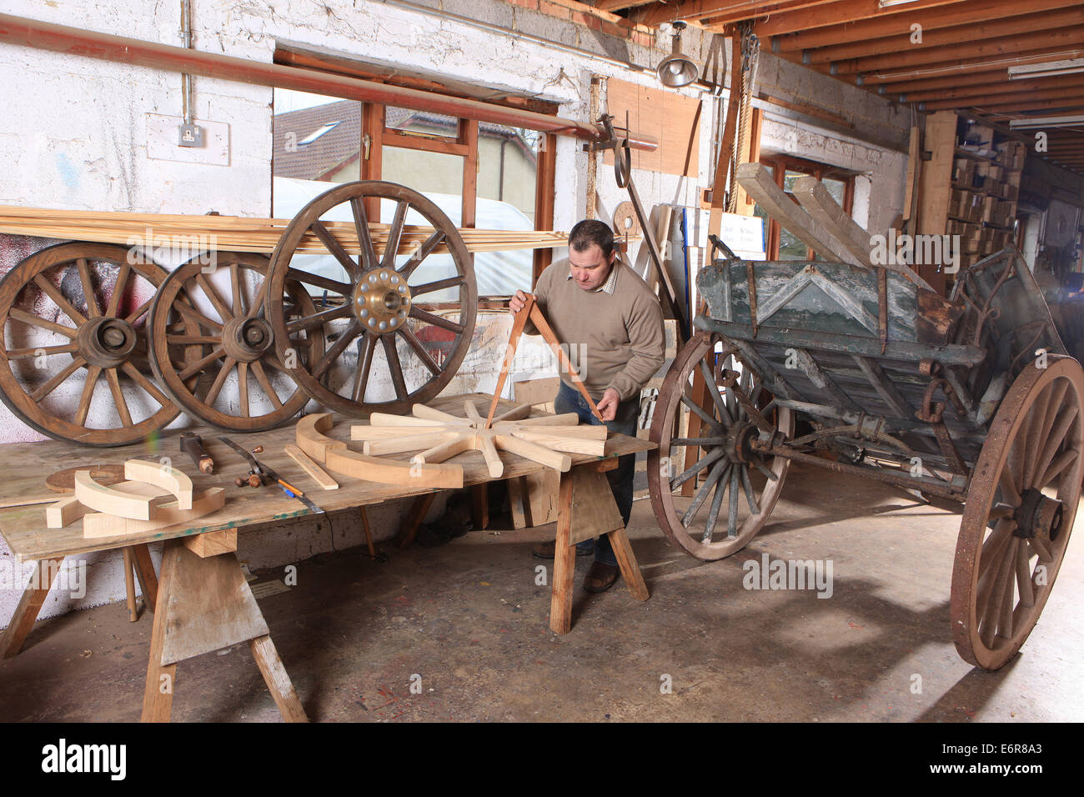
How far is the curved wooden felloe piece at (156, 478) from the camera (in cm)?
217.6
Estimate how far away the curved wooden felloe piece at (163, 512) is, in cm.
203.3
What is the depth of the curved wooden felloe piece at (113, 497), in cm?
197.1
